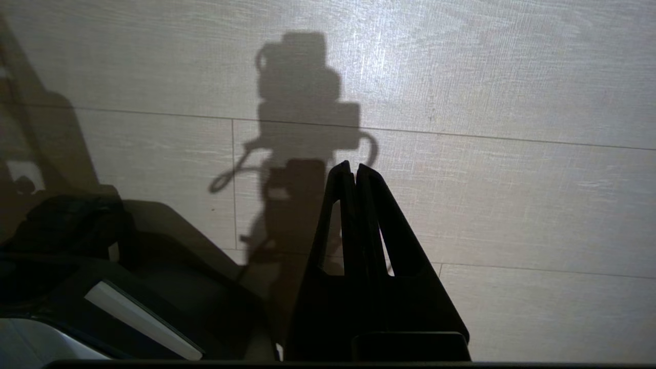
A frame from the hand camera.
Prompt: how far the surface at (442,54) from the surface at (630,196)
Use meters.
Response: About 0.342 m apart.

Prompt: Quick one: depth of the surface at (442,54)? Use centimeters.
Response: About 39.7 cm from the camera.

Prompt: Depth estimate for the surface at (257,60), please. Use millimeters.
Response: 406 mm.

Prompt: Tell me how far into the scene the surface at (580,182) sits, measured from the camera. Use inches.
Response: Maybe 17.8 in.

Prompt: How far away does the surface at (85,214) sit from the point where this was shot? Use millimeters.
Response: I'd say 393 mm.

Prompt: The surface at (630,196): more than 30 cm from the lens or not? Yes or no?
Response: Yes.

